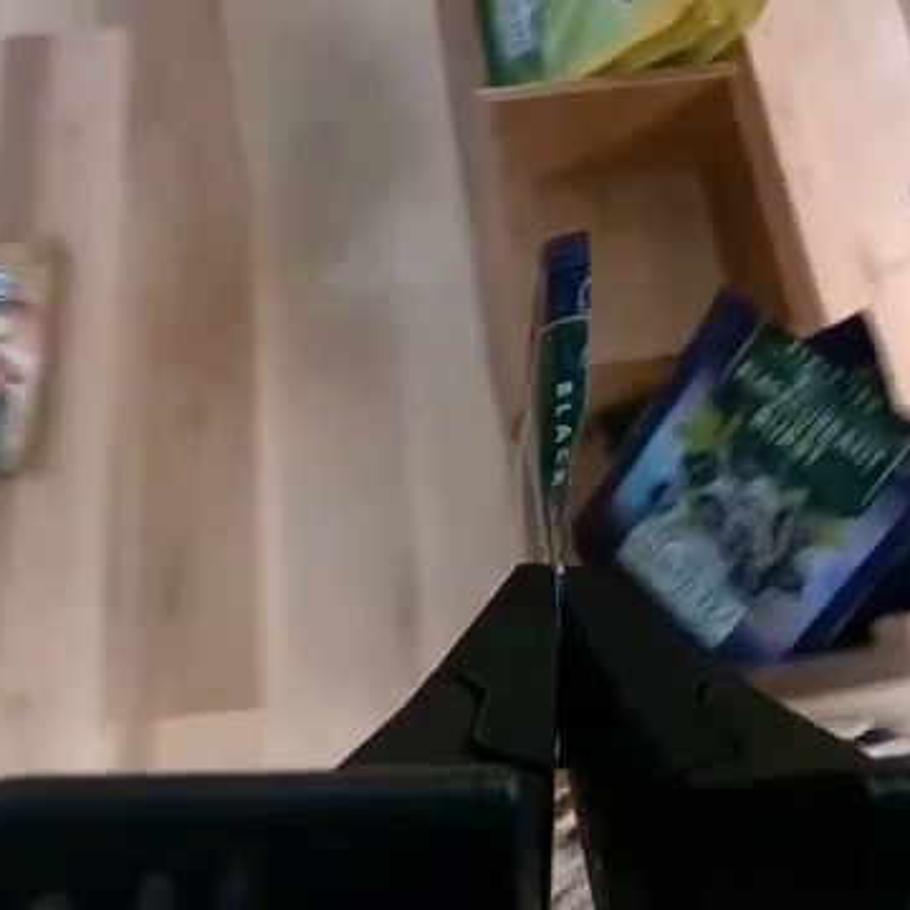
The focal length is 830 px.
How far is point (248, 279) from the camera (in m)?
0.255
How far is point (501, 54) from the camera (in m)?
0.233
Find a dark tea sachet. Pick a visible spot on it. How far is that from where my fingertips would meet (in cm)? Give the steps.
Where the fingertips would meet: at (565, 594), depth ≈ 10.9 cm
Dark tea sachet: at (777, 491), depth ≈ 18.4 cm
Forward = object depth − fingertip depth = 18.4 − 10.9 = 7.5 cm
Right of the fingertips ≈ 5.5 cm
Down from the fingertips ≈ -1.0 cm
Total distance = √(forward² + right² + down²) = √(7.5² + 5.5² + (-1.0)²) = 9.4 cm
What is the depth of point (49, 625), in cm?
22.6
